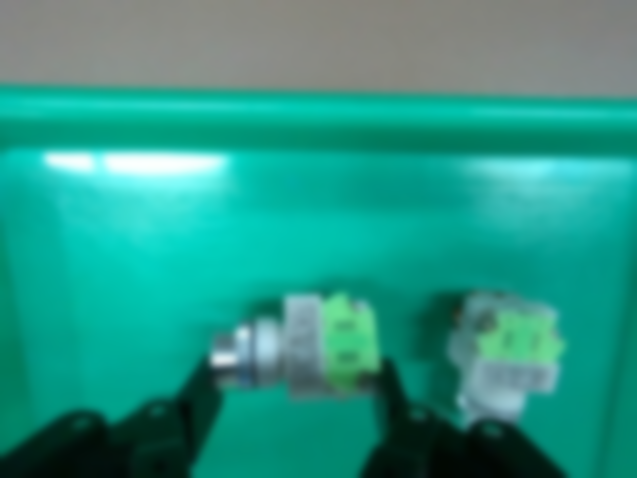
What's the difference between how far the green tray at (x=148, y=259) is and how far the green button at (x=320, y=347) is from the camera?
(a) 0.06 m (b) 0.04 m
(b)
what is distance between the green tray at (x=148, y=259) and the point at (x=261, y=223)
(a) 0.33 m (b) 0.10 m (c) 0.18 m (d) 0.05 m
(d)
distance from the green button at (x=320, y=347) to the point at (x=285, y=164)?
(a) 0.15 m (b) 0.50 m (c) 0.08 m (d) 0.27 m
(c)
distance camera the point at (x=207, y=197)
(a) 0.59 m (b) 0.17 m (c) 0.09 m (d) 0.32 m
(b)
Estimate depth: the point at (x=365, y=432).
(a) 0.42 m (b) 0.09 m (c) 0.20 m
(c)
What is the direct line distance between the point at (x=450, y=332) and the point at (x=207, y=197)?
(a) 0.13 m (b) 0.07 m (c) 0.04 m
(a)
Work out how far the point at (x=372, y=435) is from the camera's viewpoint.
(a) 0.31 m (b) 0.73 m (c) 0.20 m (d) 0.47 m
(c)
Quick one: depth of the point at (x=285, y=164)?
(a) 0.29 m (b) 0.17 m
(b)
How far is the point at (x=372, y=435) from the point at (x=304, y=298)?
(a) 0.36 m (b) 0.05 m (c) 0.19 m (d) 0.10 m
(d)
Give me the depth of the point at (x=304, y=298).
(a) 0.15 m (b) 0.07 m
(a)
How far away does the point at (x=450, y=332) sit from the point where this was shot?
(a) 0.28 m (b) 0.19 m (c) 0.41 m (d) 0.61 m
(b)
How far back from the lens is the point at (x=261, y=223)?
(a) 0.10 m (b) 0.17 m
(b)
